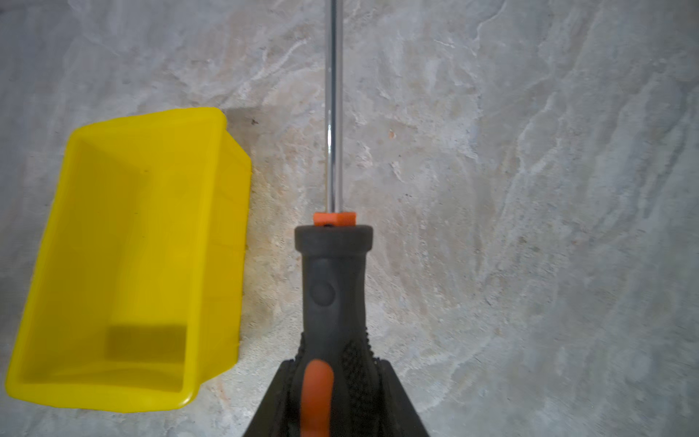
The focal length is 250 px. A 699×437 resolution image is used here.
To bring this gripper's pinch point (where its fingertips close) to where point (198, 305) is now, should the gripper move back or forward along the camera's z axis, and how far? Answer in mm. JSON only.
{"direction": "forward", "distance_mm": 98}

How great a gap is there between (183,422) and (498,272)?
1.109ft

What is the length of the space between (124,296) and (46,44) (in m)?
0.480

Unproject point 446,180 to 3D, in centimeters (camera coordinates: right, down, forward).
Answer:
(11.2, -4.9, 25.5)

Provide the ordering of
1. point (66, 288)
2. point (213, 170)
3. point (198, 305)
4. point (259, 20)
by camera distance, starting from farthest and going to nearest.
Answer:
point (259, 20) > point (66, 288) > point (213, 170) > point (198, 305)

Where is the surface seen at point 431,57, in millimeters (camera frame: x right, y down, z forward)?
(110, -193, 291)

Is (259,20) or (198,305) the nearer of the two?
(198,305)

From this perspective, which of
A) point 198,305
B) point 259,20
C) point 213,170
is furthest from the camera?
point 259,20

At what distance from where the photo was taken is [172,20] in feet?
1.263

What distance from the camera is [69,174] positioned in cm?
25.0

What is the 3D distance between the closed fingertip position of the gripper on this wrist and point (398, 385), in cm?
2.7

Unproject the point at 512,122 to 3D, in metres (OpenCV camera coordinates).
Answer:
(0.182, -0.106, 0.257)

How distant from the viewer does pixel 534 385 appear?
20.5 centimetres

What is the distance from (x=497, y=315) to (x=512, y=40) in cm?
28.4

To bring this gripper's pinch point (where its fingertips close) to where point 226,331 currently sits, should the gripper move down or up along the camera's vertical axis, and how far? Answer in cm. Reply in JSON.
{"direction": "down", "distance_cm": 3.8}

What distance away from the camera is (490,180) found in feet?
0.810

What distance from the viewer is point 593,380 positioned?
0.199 meters

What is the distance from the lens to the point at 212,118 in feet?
0.753

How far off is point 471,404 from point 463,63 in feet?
1.075

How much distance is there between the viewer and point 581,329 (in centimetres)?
20.8

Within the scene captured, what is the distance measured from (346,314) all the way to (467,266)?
0.653 ft

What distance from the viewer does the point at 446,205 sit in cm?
24.9

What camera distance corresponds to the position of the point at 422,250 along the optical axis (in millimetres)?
243

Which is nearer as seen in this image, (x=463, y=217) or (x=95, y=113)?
(x=463, y=217)

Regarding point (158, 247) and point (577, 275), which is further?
point (158, 247)

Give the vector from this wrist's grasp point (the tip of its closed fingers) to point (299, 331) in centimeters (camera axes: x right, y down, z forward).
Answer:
(-3.9, 4.4, 15.3)

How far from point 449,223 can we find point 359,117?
153 millimetres
